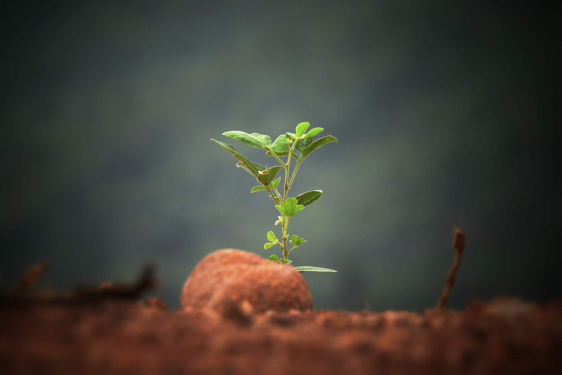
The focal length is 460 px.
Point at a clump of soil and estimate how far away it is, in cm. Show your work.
Pixel: (244, 285)
Opposite edges: (186, 282), (309, 291)
Apparent size = sqrt((309 - 186)**2 + (291 - 282)**2) = 123 px
Real size ~ 5.3 cm
Depth = focal length * real size / apparent size = 460 * 5.3 / 123 = 19.8 cm
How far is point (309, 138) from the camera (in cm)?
28.1
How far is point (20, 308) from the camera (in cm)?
13.1
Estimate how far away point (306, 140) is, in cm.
28.0
